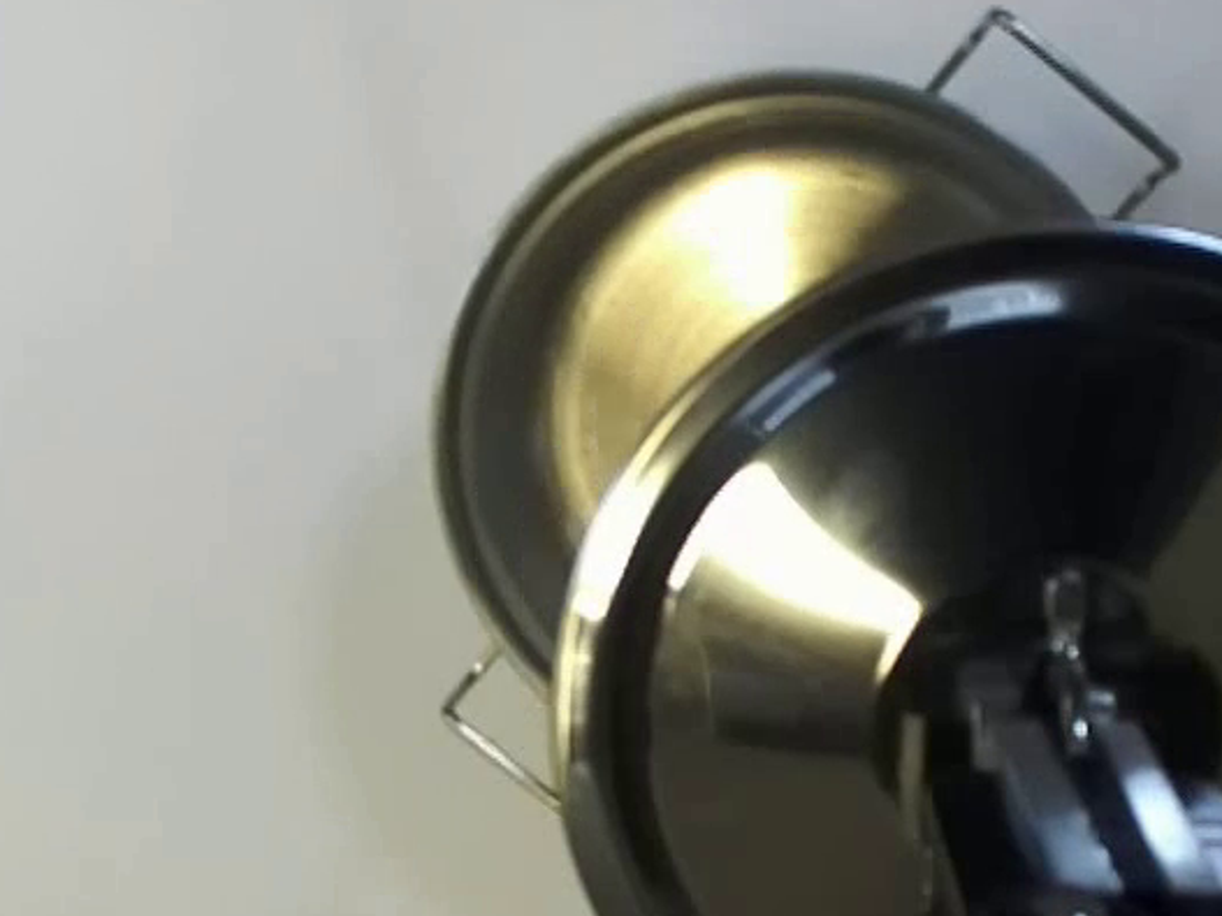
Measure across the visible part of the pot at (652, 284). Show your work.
Physical span ~ 11.5 cm
Edges: (462, 579), (1012, 17)
Span in pixels = sqrt((1012 - 462)**2 + (579 - 17)**2) = 786 px
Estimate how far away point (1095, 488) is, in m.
0.178
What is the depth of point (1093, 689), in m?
0.172
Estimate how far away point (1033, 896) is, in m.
0.132
